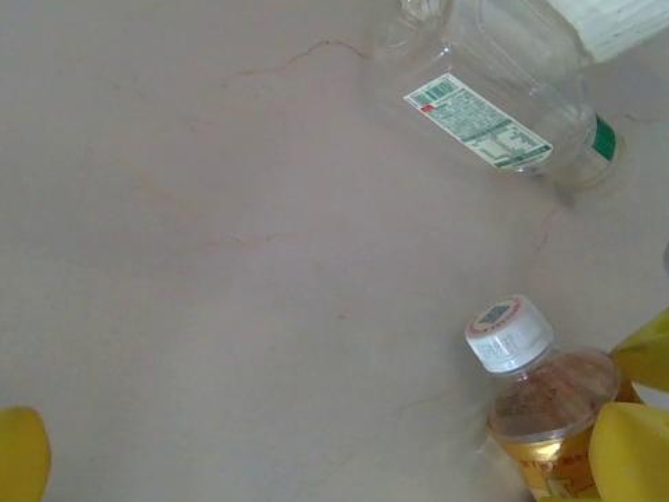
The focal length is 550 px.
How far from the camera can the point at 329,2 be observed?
259 millimetres

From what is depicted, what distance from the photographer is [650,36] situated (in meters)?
0.285

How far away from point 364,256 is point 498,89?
91 mm

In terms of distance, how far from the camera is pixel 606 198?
34.6cm

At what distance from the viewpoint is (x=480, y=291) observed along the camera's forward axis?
0.862 ft

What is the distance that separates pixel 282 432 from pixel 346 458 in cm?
2.8

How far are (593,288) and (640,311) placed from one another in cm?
4.4

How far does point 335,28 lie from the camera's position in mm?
256

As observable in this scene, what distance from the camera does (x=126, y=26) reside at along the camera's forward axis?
0.648ft

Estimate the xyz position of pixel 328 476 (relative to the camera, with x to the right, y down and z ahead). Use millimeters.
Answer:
(-2, 80, 196)

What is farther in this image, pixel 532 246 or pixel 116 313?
pixel 532 246

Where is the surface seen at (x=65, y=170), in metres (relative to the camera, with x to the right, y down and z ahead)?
(-0.088, -0.026, 0.173)

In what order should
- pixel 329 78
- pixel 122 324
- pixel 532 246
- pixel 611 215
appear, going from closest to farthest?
1. pixel 122 324
2. pixel 329 78
3. pixel 532 246
4. pixel 611 215

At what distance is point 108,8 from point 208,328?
12.4 cm

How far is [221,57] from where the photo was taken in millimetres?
217

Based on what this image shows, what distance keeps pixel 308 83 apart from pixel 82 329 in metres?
0.140

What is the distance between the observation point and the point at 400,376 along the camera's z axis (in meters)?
0.225

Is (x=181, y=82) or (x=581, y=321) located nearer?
(x=181, y=82)

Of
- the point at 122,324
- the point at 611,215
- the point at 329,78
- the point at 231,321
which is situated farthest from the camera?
the point at 611,215

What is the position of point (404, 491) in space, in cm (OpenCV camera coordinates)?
(2.6, 9.2, 21.1)

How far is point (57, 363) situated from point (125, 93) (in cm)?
9.6

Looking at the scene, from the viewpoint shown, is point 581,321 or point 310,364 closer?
point 310,364

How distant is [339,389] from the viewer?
20.8cm
